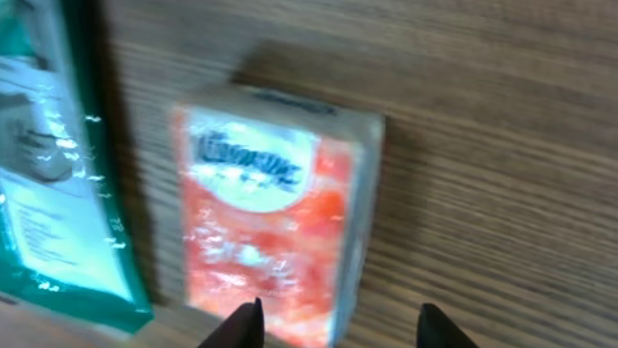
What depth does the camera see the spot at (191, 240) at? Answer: 12.9 cm or so.
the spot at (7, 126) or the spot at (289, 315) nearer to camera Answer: That would be the spot at (289, 315).
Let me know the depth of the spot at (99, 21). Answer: 14.2 cm from the camera.
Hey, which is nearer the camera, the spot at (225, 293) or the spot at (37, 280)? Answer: Pretty sure it's the spot at (225, 293).
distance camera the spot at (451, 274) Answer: The spot at (451, 274) sits about 13.1 cm away.
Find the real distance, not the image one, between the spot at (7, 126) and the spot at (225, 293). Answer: That's roughly 10.9 cm.
